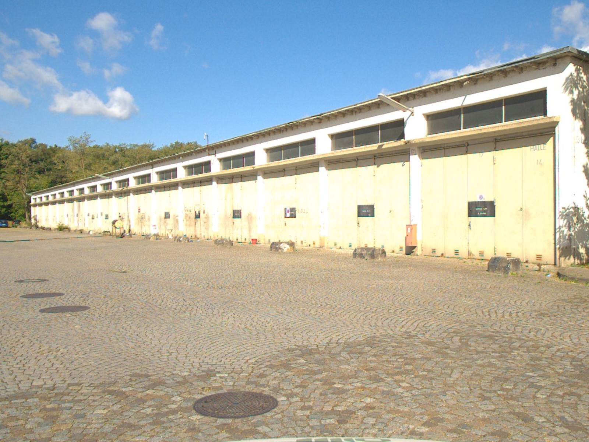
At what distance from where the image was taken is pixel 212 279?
1561 cm

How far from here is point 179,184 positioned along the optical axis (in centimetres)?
4192

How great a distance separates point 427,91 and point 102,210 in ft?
157

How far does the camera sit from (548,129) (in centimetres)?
1670

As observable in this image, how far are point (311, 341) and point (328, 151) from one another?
62.7ft

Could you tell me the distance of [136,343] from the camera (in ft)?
24.7

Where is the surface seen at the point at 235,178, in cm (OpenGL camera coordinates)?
(-340, 234, -3444)

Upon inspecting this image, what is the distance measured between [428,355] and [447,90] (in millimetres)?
14815

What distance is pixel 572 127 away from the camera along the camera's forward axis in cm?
1592

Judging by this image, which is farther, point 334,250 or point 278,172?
point 278,172

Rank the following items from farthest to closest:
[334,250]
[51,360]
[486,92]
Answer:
[334,250]
[486,92]
[51,360]

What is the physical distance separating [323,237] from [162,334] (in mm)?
18482

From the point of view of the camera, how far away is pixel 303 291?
12841 millimetres

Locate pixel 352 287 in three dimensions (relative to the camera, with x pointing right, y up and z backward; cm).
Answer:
(128, -140, -1304)

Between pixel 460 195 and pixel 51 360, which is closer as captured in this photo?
pixel 51 360

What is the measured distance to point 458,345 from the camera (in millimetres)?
7220

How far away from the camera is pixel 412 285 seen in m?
13.4

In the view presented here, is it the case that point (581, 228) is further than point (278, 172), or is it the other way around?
point (278, 172)

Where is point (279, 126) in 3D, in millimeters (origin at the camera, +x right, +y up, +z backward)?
(-720, 4381, -28908)

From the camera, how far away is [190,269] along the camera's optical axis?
18508mm

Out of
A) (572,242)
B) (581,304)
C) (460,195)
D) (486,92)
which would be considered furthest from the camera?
(460,195)

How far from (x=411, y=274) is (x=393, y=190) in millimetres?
7744

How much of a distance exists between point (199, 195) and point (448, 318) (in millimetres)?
31450
